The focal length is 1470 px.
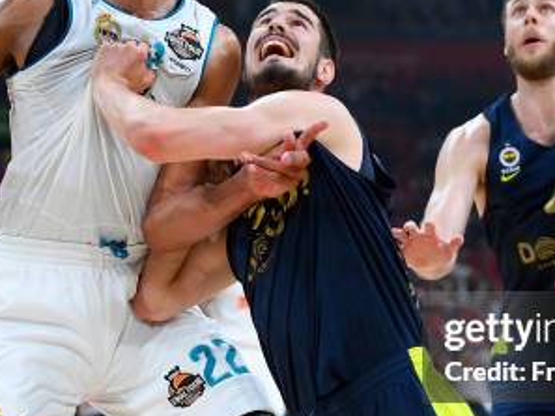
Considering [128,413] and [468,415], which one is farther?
[128,413]

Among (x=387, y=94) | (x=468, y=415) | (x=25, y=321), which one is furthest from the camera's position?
(x=387, y=94)

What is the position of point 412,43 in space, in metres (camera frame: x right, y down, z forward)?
(2.88, -3.52, 31.41)

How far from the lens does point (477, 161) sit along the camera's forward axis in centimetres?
497

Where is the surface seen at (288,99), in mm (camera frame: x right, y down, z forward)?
(29, -280, 3806)

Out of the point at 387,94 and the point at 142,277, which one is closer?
the point at 142,277

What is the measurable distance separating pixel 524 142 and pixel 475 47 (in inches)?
1055

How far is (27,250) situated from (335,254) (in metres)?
1.15

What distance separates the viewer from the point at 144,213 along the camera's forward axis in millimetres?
4451

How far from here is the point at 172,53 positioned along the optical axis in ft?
14.7

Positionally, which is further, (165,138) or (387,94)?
(387,94)

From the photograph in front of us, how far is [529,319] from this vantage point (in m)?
4.90

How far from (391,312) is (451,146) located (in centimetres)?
141

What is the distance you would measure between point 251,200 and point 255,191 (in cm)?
12

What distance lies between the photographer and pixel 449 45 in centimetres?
3142

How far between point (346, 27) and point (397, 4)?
2499mm

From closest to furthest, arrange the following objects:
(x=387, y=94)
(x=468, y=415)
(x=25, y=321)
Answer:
(x=468, y=415) < (x=25, y=321) < (x=387, y=94)

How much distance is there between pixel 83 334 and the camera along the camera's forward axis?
14.2ft

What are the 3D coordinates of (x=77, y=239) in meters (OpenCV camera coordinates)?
(-0.60, 0.10, 4.44)

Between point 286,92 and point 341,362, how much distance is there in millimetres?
739

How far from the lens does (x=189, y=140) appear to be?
3795 mm

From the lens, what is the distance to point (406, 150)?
29.5 m

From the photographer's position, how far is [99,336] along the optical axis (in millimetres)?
4346
